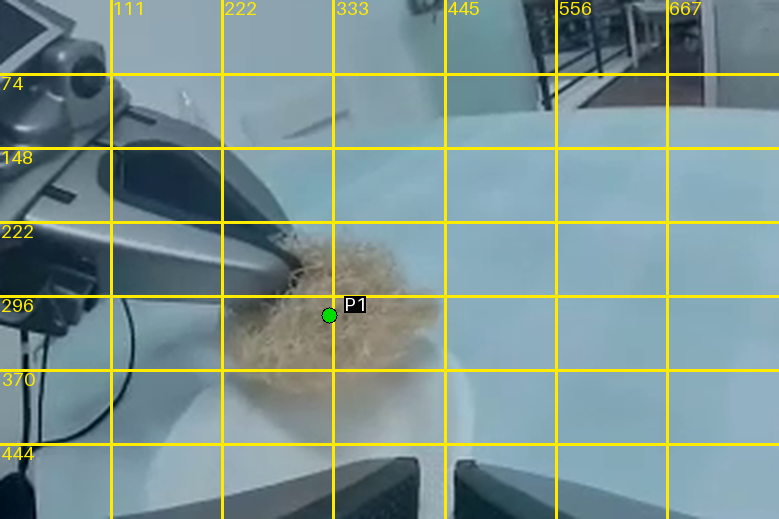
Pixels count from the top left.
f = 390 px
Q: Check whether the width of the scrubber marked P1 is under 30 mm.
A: No.
